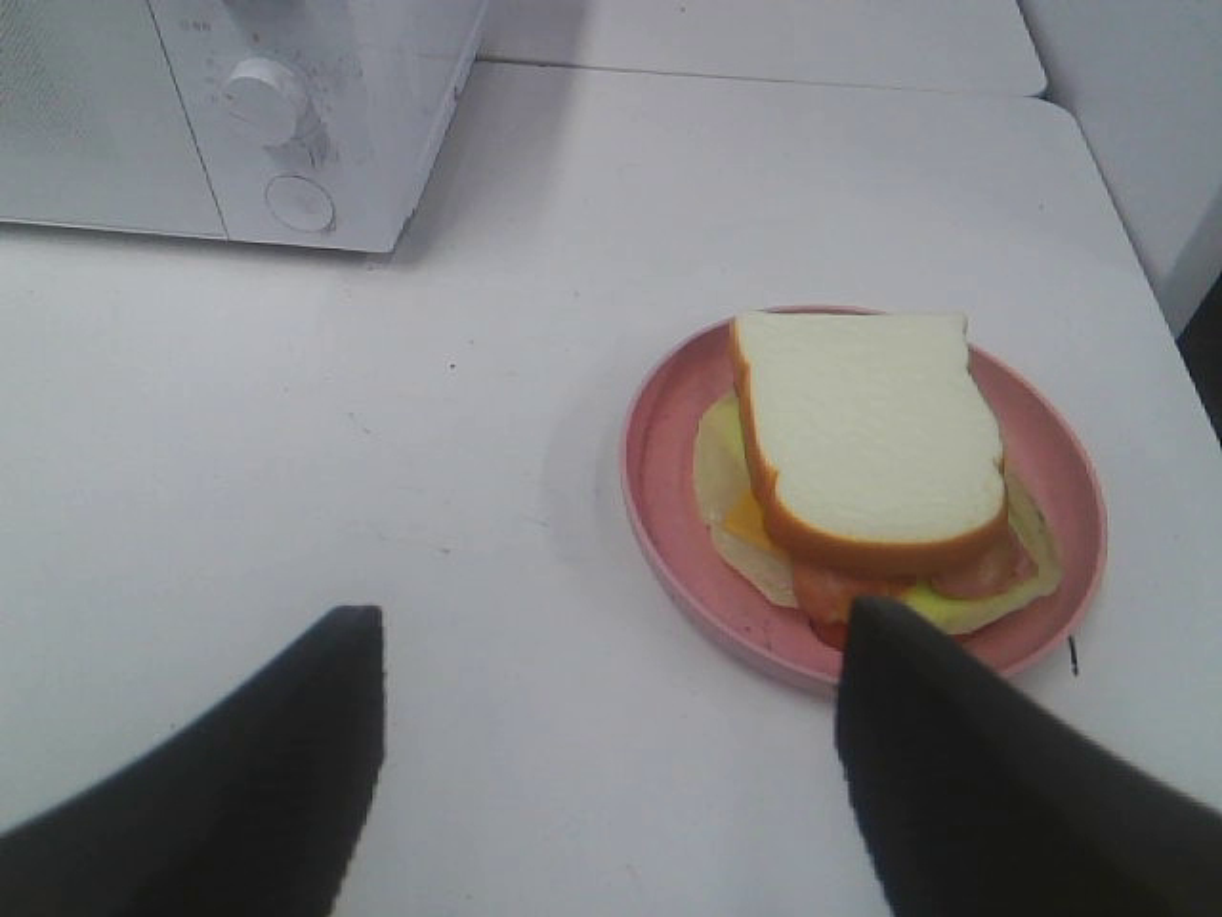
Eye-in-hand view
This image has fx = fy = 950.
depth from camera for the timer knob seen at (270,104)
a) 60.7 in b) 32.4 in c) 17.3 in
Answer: c
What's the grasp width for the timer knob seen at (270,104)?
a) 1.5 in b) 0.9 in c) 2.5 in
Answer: a
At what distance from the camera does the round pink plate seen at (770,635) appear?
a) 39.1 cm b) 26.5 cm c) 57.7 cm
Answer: a
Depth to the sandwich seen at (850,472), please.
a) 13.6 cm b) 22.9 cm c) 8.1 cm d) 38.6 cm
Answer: d
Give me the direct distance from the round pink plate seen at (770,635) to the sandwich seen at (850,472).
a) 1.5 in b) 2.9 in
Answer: b
